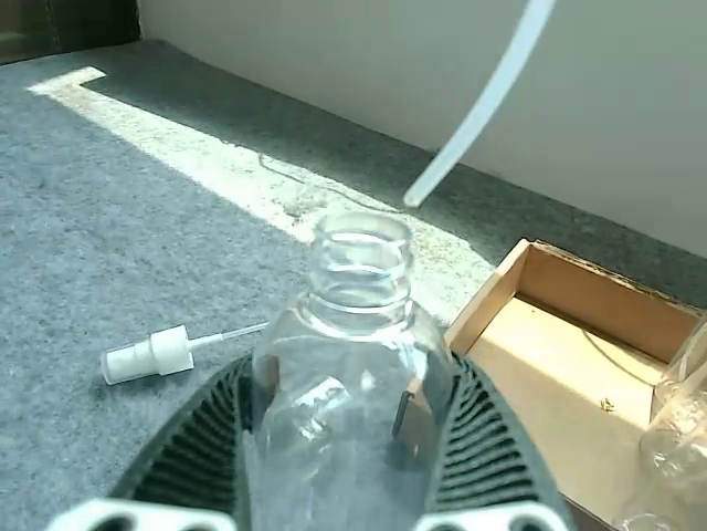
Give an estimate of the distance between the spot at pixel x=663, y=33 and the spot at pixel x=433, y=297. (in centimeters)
About 24 centimeters.
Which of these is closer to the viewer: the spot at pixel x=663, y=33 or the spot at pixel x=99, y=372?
The spot at pixel x=99, y=372.
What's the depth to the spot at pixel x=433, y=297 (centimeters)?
About 32 centimeters.
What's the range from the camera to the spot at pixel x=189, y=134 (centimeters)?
About 46 centimeters.
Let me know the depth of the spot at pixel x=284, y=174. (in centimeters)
About 43 centimeters.
